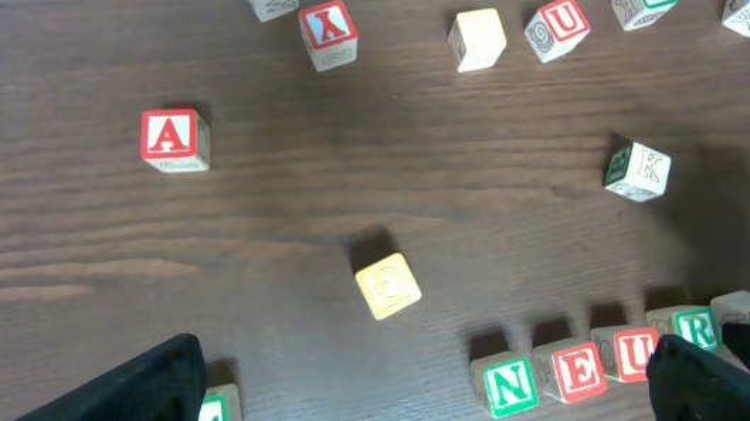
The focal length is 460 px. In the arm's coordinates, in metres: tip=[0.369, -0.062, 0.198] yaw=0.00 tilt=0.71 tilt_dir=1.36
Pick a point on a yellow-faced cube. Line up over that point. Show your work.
Yellow-faced cube: at (389, 288)
Going straight down, the gripper lands at: (362, 327)
Offset right in the picture ≈ 0.013 m
Offset up in the picture ≈ 0.023 m
Picture right, in the arm's axes = (cos(yaw), sin(yaw)) = (cos(0.00), sin(0.00)) = (1.000, 0.000)
Picture up, in the arm's axes = (-sin(yaw), cos(yaw)) = (0.000, 1.000)
Move = offset right · picture right + offset up · picture up = 0.013 · (1.000, 0.000) + 0.023 · (0.000, 1.000) = (0.013, 0.023) m
New position = tip + move = (0.369, -0.062) + (0.013, 0.023) = (0.382, -0.039) m
Length of the move = √(0.013² + 0.023²) = 0.026 m
Lined up before moving (within 0.02 m)? 0.026 ≥ 0.02, so no
